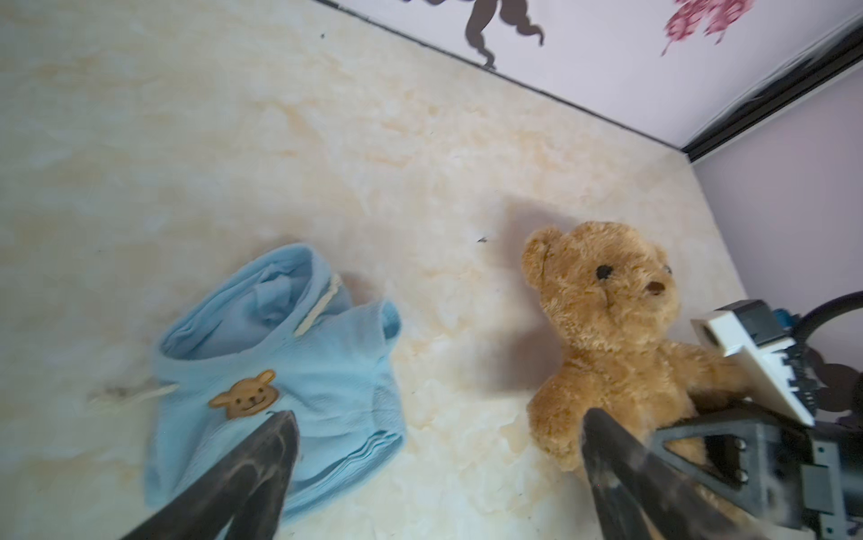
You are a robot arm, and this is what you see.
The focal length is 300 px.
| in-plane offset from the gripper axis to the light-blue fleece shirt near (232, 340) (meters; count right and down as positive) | [-0.15, 0.06] |
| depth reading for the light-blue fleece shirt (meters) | 0.22 |
